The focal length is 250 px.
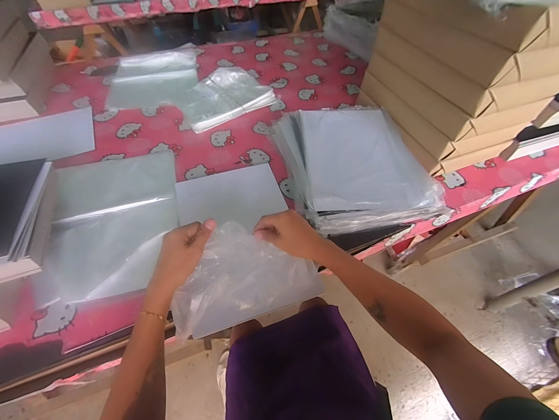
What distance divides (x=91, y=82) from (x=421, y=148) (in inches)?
48.92

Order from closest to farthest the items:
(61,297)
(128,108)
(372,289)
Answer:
(372,289) < (61,297) < (128,108)

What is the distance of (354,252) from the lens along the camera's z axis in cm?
55.6

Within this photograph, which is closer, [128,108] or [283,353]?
[283,353]

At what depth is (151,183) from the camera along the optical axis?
656 mm

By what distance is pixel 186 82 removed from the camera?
3.143ft

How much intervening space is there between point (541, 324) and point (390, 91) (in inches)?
61.34

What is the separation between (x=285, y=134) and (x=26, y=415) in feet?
5.20

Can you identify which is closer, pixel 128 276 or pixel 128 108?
pixel 128 276

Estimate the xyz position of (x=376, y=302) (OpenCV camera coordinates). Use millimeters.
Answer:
(148, 142, 377)

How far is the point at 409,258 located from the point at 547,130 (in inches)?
30.53

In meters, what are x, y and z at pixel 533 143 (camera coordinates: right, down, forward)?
(0.999, -0.263, 0.966)

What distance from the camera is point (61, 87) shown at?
970 mm

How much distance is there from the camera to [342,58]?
1.15 metres

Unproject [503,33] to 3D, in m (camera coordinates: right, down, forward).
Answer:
(0.397, -0.311, 0.434)

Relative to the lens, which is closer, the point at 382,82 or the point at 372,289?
the point at 372,289

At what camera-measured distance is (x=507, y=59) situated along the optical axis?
17.80 inches

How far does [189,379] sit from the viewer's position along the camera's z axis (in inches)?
44.57

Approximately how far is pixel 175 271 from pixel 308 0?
2738mm

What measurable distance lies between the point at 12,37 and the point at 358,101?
1233mm

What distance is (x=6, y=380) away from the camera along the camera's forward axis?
1.299 feet

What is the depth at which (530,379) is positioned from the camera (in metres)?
1.21

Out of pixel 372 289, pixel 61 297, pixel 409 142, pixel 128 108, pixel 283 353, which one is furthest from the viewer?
pixel 128 108
